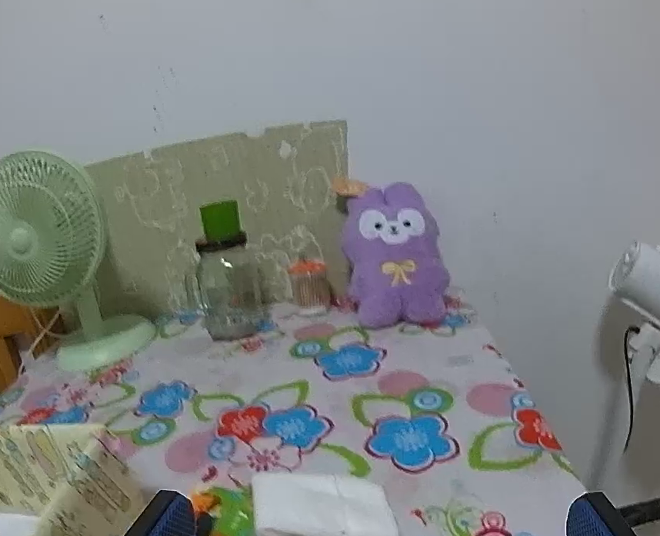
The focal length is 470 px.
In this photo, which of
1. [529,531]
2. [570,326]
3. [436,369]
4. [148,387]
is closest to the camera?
[529,531]

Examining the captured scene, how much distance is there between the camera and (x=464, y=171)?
0.72 meters

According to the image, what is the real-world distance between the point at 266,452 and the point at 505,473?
20.4cm

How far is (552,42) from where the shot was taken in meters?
0.65

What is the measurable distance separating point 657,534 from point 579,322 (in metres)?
0.72

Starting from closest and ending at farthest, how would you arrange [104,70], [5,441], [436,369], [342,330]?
1. [5,441]
2. [436,369]
3. [342,330]
4. [104,70]

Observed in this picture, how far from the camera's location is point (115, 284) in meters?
0.78

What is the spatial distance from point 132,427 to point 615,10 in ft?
3.09

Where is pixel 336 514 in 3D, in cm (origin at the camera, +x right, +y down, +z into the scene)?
(0.2, 14.5, 25.4)

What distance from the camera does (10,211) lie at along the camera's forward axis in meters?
0.51

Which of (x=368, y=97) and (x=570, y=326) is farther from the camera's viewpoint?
(x=570, y=326)

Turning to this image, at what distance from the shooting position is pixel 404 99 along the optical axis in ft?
2.27

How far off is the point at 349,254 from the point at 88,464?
0.48m

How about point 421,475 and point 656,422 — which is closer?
point 421,475

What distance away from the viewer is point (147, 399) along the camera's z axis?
0.51m

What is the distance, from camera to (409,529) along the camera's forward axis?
0.924 ft

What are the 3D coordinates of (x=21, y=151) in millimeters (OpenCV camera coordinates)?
(-391, -167, 501)

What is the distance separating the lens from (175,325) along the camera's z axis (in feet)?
2.42

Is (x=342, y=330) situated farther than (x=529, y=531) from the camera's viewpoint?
Yes

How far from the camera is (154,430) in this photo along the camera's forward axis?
44.1 cm

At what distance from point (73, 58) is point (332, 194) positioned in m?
0.52

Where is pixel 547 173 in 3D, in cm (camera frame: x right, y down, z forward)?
(34.7, -16.8, 71.0)

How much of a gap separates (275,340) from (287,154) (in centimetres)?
28.9
